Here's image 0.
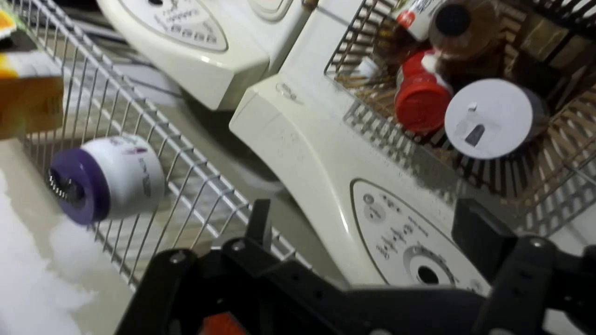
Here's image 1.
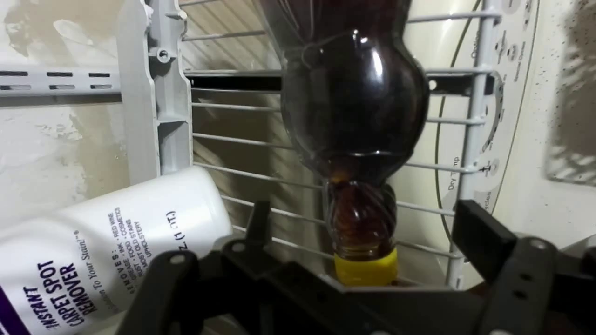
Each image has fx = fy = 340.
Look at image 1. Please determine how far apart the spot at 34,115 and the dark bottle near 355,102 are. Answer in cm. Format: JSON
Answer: {"estimate_cm": 27}
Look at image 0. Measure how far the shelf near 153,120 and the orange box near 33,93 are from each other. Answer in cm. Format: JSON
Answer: {"estimate_cm": 20}
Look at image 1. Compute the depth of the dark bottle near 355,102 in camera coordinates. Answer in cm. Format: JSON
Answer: {"estimate_cm": 15}
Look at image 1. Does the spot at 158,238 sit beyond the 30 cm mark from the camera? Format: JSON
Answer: {"estimate": false}
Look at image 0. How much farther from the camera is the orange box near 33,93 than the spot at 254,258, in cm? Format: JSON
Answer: {"estimate_cm": 36}
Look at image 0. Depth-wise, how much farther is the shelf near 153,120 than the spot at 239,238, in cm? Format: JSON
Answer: {"estimate_cm": 30}
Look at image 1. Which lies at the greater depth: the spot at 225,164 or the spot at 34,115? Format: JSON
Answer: {"estimate": "spot at 225,164"}
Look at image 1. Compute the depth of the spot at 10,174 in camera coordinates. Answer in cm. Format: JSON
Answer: {"estimate_cm": 27}
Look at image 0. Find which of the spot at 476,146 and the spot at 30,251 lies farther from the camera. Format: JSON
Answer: {"estimate": "spot at 30,251"}
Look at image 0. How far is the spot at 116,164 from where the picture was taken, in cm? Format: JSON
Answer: {"estimate_cm": 38}
